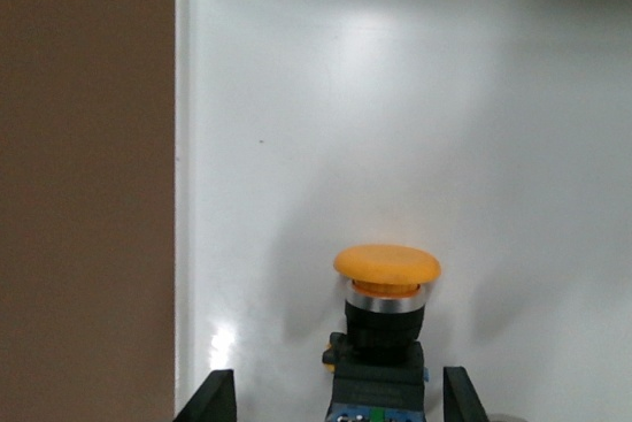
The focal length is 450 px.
[INFO] the yellow cap at (382, 270) distance to camera (millimeters): 168
[INFO] the yellow cap at (382, 270) tip-to-tip length (millimeters): 41
